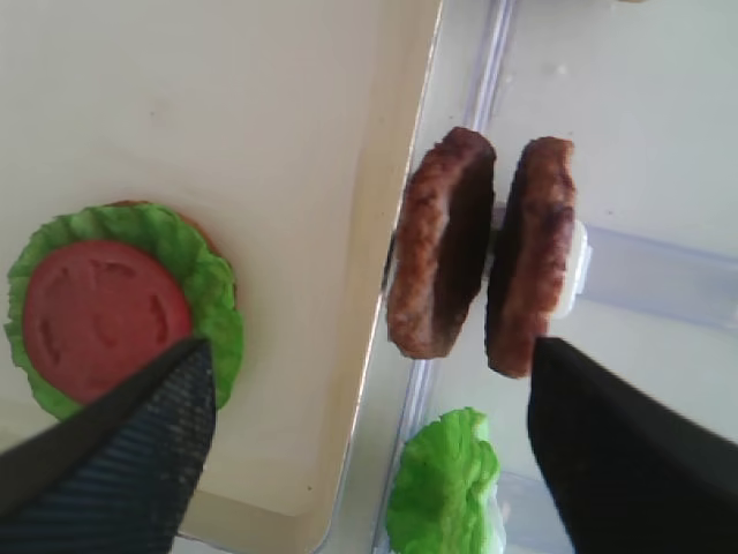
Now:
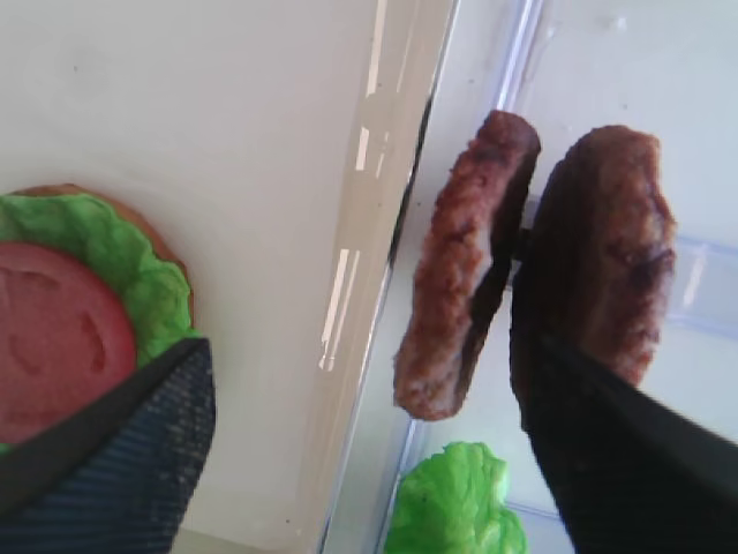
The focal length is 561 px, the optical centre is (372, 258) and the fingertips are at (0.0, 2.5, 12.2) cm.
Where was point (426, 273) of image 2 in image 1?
[404, 228]
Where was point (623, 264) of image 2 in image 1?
[536, 216]
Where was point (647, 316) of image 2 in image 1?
[555, 250]
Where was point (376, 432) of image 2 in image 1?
[384, 408]
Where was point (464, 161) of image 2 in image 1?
[430, 154]
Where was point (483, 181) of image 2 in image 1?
[443, 166]
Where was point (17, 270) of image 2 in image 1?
[104, 262]
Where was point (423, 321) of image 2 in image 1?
[403, 264]
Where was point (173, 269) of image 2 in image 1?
[222, 262]
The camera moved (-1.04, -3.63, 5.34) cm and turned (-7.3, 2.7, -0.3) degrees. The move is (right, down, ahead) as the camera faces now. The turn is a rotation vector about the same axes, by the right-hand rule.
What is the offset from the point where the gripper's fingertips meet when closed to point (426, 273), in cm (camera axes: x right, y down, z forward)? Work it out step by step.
Match in image 1: (404, 228)
Lens distortion: small
Without the rotation = (404, 228) rotated by (7.3, -2.7, 0.3) degrees = (378, 156)
Disparity in y = 156 - 273 = -117 px
Pixels from centre = 156 - 258 = -102 px
Depth = (focal length * move down - pixels from centre * move ahead) / disparity = (561 * (-3.63) - (-102) * 5.34) / (-117) = (-2036.43 - (-544.68)) / (-117) = -1491.75 / (-117) = 12.8 cm
Right of the camera = (x - centre x) * depth / focal length = (426 - 372) * 12.8 / 561 = 1.2 cm
Down from the camera = (y - centre y) * depth / focal length = (273 - 258) * 12.8 / 561 = 0.3 cm
Offset = (right, down, depth) - fingertips = (1.2, 0.3, 12.8) - (0.0, 2.5, 12.2) = (1.2, -2.2, 0.6) cm
Between the fingers? no
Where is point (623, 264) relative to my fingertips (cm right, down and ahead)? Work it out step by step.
Match in image 1: (536, 216)
Lens distortion: small
Without the rotation = (536, 216) rotated by (7.3, -2.7, 0.3) degrees = (511, 145)
Disparity in y = 145 - 264 = -119 px
Pixels from centre = 145 - 258 = -113 px
Depth = (focal length * move down - pixels from centre * move ahead) / disparity = (561 * (-3.63) - (-113) * 5.34) / (-119) = (-2036.43 - (-603.42)) / (-119) = -1433.01 / (-119) = 12.0 cm
Right of the camera = (x - centre x) * depth / focal length = (623 - 372) * 12.0 / 561 = 5.4 cm
Down from the camera = (y - centre y) * depth / focal length = (264 - 258) * 12.0 / 561 = 0.1 cm
Offset = (right, down, depth) - fingertips = (5.4, 0.1, 12.0) - (0.0, 2.5, 12.2) = (5.4, -2.4, -0.2) cm
Between the fingers? no
